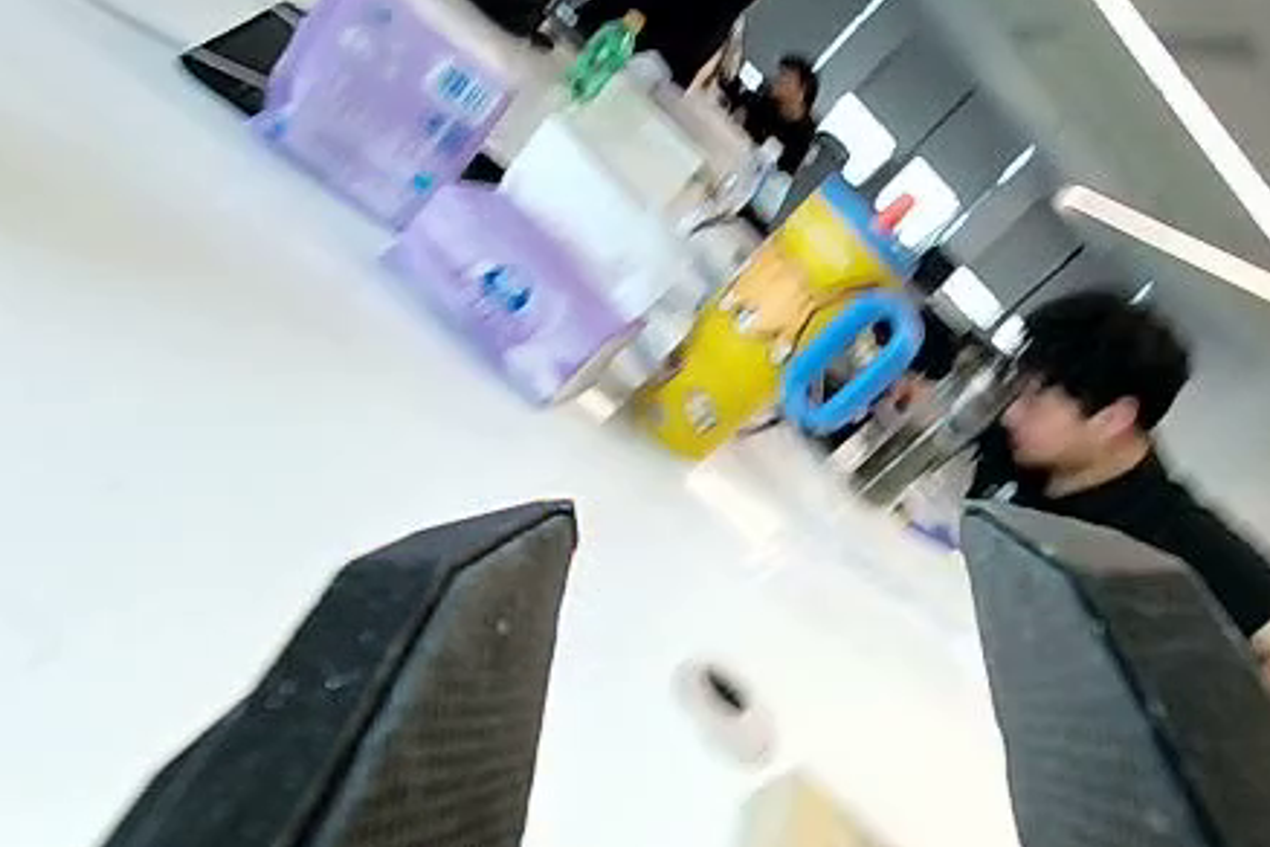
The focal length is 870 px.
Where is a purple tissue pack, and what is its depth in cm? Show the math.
Location: (381, 105)
Endpoints: (321, 177), (434, 26)
Size in pixels = sqrt((434 - 321)**2 + (177 - 26)**2) = 189 px
Actual size ~ 10.5 cm
Depth = focal length * actual size / size in pixels = 870 * 10.5 / 189 = 48.3 cm
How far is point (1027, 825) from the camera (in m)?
0.08
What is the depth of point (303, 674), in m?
0.06
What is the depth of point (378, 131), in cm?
47.7
